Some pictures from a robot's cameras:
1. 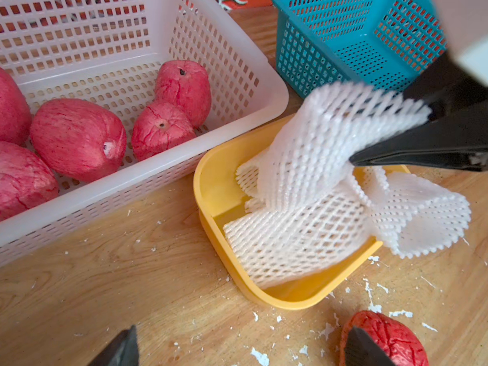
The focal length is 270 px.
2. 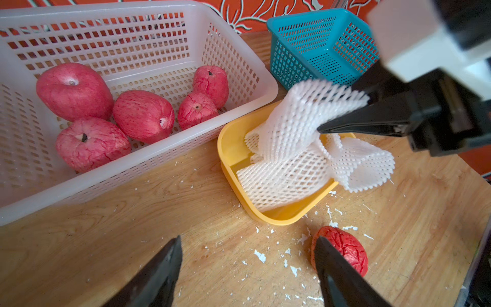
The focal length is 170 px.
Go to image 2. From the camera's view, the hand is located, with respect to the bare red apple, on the right.
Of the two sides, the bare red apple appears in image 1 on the left.
